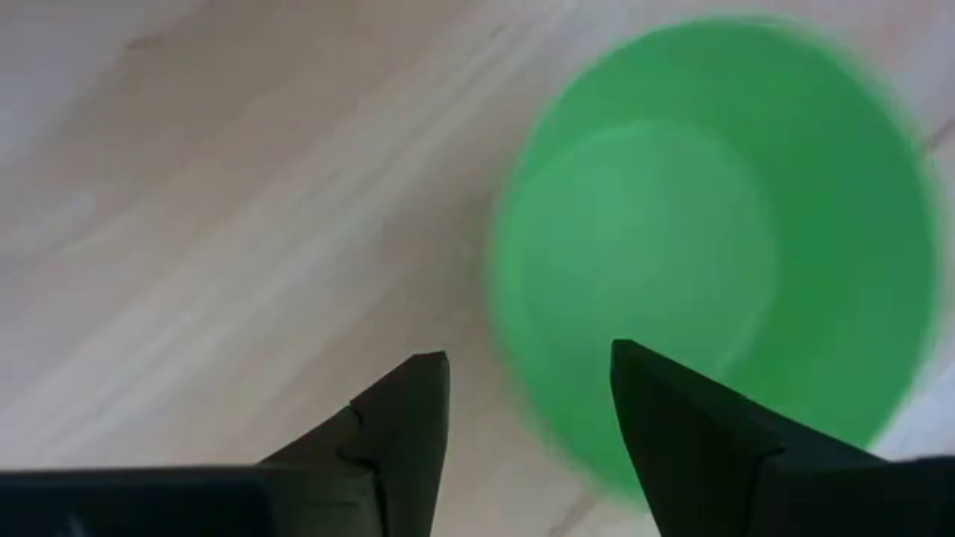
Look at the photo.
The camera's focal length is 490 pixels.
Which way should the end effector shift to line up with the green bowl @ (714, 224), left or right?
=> From what I can see, right.
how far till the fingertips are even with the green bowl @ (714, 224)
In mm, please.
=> Estimated 53 mm.
